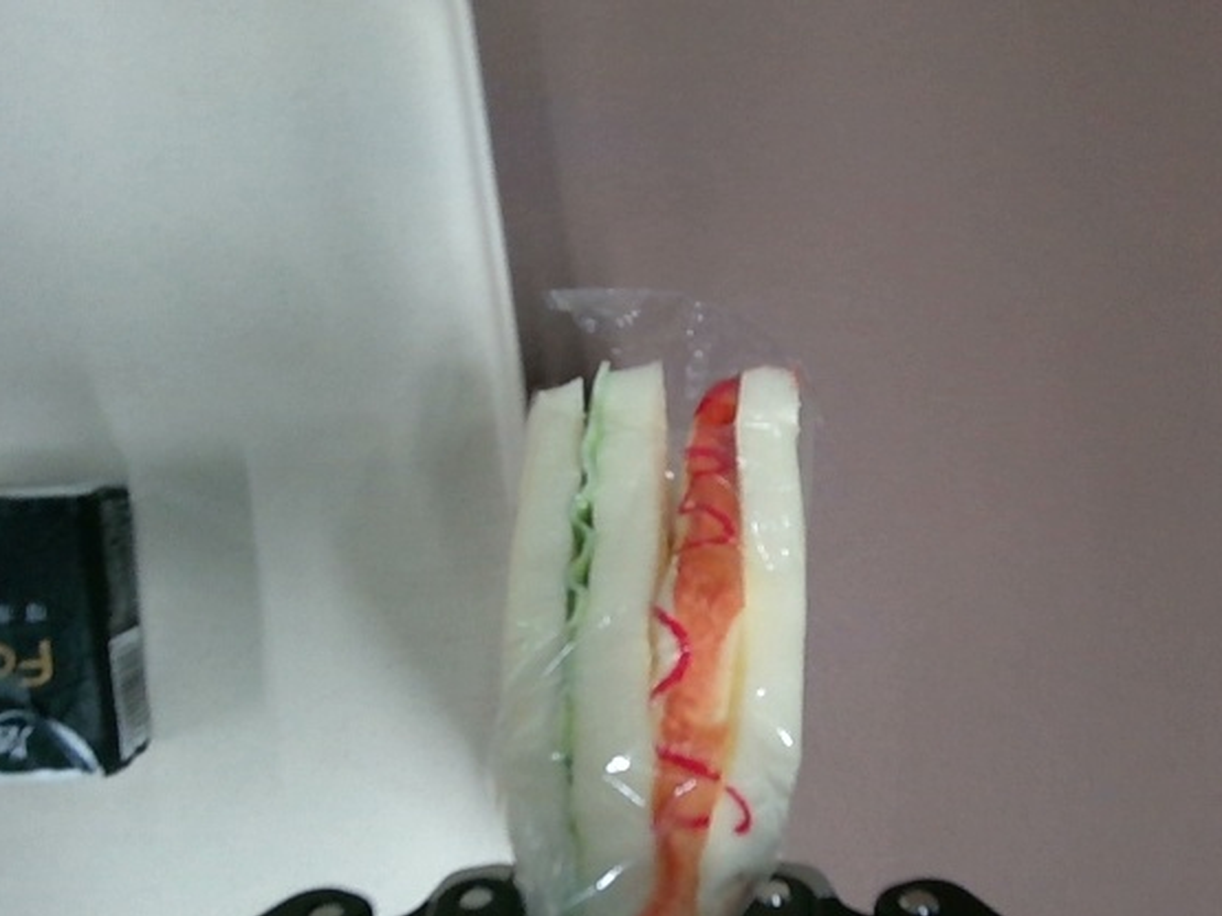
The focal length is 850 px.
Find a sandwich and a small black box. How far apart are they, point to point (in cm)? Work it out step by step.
Sandwich: at (657, 716), depth ~ 12.0 cm
Small black box: at (60, 628), depth ~ 20.7 cm
Offset in the image plane ~ 15.2 cm
Depth offset = 20.7 - 12.0 = 8.7 cm
Total distance = sqrt(offset in the image plane**2 + depth offset**2) = sqrt(15.2**2 + 8.7**2) = 17.5 cm
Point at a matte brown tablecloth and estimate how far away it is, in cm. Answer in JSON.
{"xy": [1090, 441], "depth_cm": 30.5}
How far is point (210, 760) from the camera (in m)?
0.24
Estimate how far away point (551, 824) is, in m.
0.12
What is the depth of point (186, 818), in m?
0.24
